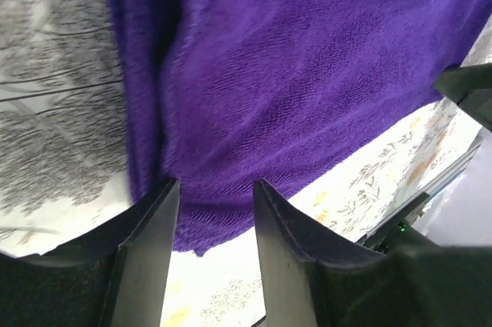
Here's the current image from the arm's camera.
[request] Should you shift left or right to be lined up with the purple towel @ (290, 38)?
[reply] Right
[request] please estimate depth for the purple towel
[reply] About 14.0 centimeters
